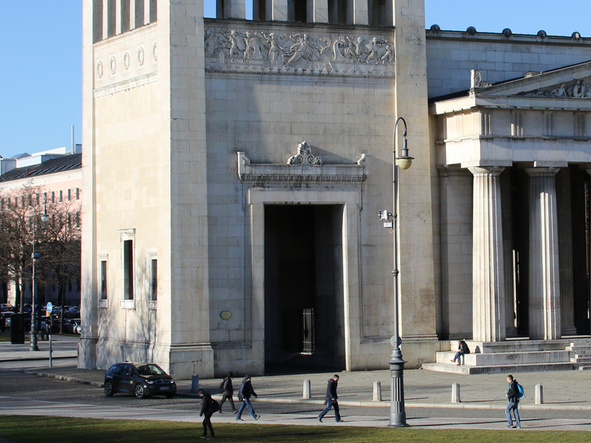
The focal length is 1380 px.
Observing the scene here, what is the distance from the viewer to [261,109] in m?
59.2

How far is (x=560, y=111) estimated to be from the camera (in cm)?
6094

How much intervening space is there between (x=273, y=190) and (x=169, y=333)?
7.55 metres

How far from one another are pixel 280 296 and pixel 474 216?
1175 cm

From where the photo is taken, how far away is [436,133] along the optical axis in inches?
2472

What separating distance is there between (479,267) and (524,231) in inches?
351

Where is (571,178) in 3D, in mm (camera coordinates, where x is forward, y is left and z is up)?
(69385, -14037, 2176)

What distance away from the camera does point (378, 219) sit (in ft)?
199

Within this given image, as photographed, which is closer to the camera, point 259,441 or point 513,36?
point 259,441

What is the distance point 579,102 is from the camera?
6111cm

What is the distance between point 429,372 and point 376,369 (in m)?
2.56

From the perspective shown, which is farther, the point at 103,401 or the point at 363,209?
the point at 363,209

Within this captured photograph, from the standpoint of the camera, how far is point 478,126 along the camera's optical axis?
195 ft

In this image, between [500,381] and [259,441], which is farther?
[500,381]

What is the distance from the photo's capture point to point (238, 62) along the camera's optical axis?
58998 millimetres

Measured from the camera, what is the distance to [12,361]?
7779 cm

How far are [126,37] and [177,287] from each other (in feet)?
39.6

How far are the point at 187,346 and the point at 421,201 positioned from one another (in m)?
12.4

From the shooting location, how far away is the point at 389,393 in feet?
168

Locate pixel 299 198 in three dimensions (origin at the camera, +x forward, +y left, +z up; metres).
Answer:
(59.67, -0.19, 1.01)

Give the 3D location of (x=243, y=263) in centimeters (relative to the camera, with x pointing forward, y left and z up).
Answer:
(5879, 219, -177)

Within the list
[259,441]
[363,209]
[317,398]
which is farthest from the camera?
[363,209]

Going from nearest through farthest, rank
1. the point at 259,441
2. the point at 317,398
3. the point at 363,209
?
the point at 259,441
the point at 317,398
the point at 363,209
